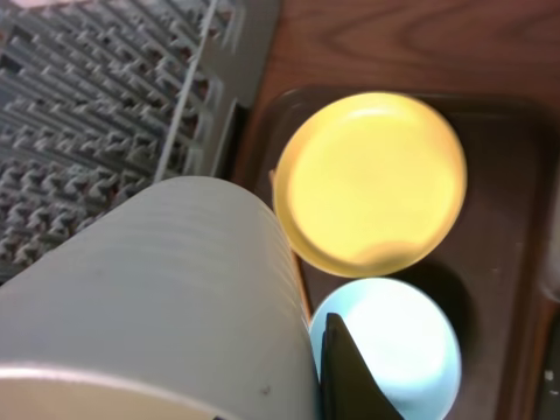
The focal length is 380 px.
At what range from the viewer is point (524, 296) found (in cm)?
29.1

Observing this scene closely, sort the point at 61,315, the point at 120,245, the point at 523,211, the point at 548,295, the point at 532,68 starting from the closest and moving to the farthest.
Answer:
the point at 61,315
the point at 120,245
the point at 548,295
the point at 523,211
the point at 532,68

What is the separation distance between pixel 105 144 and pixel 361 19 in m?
0.372

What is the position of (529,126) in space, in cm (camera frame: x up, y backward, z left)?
(7.5, -32.2, -22.3)

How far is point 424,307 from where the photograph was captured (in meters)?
0.299

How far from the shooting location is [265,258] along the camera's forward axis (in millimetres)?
97

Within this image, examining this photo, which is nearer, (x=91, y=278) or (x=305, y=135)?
(x=91, y=278)

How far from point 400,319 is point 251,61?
1.094ft

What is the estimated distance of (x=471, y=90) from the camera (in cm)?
35.5

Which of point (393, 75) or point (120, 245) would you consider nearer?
point (120, 245)

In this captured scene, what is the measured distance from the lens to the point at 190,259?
8.1 cm

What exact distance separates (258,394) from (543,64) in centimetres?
40.6

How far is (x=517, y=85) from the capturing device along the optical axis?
33.8cm

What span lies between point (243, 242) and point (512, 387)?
0.963 feet

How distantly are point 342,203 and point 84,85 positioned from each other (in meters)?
0.429

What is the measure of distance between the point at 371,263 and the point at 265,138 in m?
0.195

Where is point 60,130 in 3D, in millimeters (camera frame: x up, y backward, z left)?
(117, -572, 319)

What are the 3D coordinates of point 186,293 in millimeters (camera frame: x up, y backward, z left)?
(-15, -71, 17)

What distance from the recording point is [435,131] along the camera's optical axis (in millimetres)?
343

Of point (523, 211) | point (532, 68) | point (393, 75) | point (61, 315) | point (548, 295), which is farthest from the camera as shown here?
point (393, 75)

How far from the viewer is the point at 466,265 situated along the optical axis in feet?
1.039

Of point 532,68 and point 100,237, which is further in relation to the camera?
point 532,68

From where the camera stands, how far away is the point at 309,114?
42.9cm
